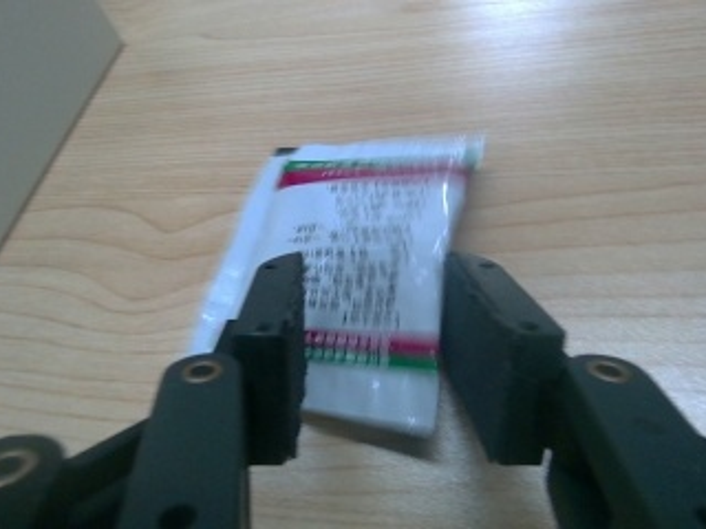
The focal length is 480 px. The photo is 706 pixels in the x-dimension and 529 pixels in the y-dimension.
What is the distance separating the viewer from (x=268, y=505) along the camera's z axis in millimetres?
108

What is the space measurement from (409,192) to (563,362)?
69 millimetres

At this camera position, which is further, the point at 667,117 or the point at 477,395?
the point at 667,117

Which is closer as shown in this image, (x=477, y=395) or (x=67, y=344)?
(x=477, y=395)

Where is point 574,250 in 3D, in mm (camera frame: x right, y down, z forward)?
(58, -4, 127)

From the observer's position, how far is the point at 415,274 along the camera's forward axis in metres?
0.10

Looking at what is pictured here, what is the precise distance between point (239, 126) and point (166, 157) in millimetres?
29

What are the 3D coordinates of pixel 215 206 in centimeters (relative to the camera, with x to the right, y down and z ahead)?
(-4.6, -1.9, 15.7)

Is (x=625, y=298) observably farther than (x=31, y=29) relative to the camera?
No

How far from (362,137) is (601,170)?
72 mm

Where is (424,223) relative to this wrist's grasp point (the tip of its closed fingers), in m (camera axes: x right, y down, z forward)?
(0.013, -0.016, 0.004)

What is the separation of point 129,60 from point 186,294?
0.453 feet

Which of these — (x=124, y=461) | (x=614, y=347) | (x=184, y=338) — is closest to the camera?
(x=124, y=461)

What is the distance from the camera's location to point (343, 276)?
109 mm

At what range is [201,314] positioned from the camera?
135mm

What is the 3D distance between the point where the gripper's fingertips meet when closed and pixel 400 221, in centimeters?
2.2

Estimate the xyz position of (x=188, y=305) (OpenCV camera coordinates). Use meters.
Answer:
(-0.048, 0.012, 0.139)

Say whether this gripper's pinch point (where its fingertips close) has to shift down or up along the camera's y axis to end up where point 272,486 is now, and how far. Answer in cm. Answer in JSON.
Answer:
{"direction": "down", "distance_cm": 4.5}

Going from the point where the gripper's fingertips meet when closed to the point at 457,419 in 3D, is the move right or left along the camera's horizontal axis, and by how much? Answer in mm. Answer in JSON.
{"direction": "right", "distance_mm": 19}

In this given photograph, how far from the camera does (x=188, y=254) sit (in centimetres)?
14.9

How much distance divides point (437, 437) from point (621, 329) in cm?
5.1

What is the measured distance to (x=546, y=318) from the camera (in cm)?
7.3

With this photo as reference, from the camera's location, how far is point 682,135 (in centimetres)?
13.8

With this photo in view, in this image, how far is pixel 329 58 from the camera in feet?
0.61

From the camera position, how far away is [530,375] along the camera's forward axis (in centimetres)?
7.0

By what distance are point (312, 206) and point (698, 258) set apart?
97 mm

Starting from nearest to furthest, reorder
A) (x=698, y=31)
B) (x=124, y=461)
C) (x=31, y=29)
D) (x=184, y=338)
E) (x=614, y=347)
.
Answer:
(x=124, y=461) → (x=614, y=347) → (x=184, y=338) → (x=698, y=31) → (x=31, y=29)
